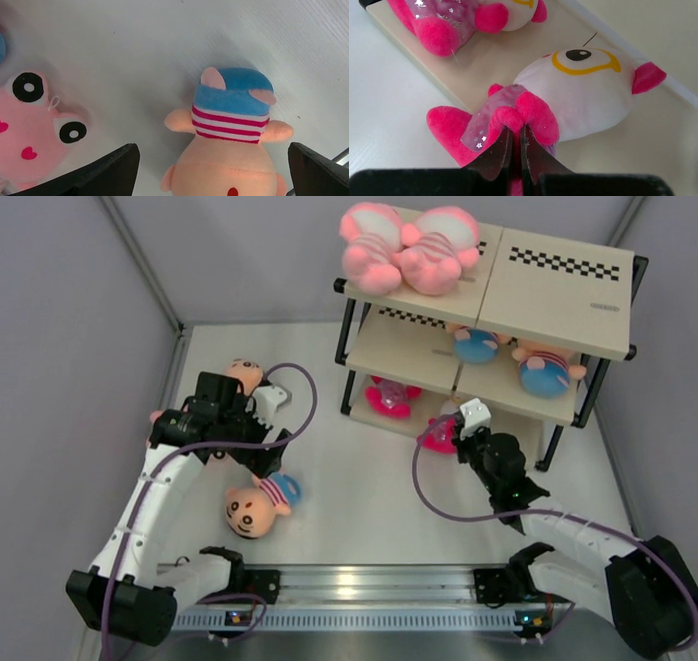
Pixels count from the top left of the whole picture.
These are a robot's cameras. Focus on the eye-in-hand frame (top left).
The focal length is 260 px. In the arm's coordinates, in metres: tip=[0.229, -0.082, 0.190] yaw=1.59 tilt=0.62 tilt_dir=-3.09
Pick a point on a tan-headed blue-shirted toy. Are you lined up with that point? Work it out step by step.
Tan-headed blue-shirted toy: at (227, 156)
Spot straight below the gripper: (216, 108)
Error right in the picture: about 0.011 m
Error up in the picture: about -0.044 m
Picture right, in the arm's axes = (cos(yaw), sin(yaw)) = (cos(1.59), sin(1.59)) = (-0.019, 1.000)
Picture up, in the arm's axes = (-sin(yaw), cos(yaw)) = (-1.000, -0.019)
Move = error right * picture right + error up * picture up = 0.011 * (-0.019, 1.000) + (-0.044) * (-1.000, -0.019) = (0.044, 0.012) m
Goal = tip + move = (0.229, -0.082) + (0.044, 0.012) = (0.273, -0.070) m
Length of the move = sqrt(0.044^2 + 0.012^2) = 0.046 m
Lined up (within 0.02 m)? 0.046 >= 0.02, so no
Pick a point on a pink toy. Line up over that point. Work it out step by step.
Pink toy: at (33, 123)
Spot straight below the gripper: (216, 108)
Error right in the picture: about -0.191 m
Error up in the picture: about -0.015 m
Picture right, in the arm's axes = (cos(yaw), sin(yaw)) = (cos(1.59), sin(1.59)) = (-0.019, 1.000)
Picture up, in the arm's axes = (-sin(yaw), cos(yaw)) = (-1.000, -0.019)
Move = error right * picture right + error up * picture up = -0.191 * (-0.019, 1.000) + (-0.015) * (-1.000, -0.019) = (0.019, -0.191) m
Goal = tip + move = (0.229, -0.082) + (0.019, -0.191) = (0.248, -0.273) m
Length of the move = sqrt(0.019^2 + (-0.191)^2) = 0.192 m
Lined up already (within 0.02 m)? 0.192 >= 0.02, so no
